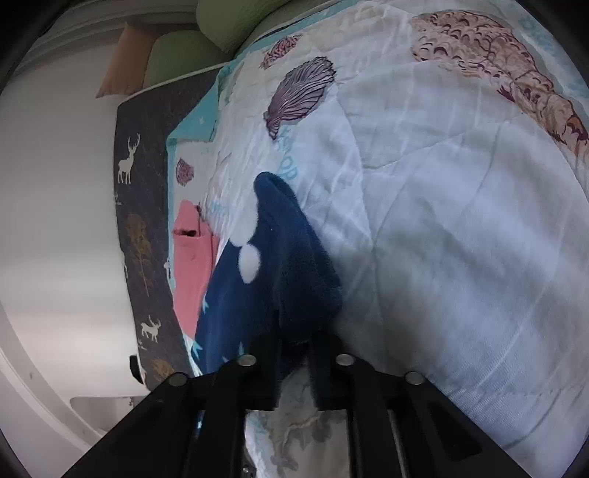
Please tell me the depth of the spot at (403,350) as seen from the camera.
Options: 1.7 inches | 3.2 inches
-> 3.2 inches
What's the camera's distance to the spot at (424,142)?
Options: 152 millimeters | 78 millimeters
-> 78 millimeters
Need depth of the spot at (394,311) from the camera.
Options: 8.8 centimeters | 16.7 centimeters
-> 8.8 centimeters
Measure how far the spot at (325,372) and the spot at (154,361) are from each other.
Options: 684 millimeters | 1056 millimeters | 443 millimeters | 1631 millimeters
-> 1631 millimeters
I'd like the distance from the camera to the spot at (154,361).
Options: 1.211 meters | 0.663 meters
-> 1.211 meters
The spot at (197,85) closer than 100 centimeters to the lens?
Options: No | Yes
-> Yes
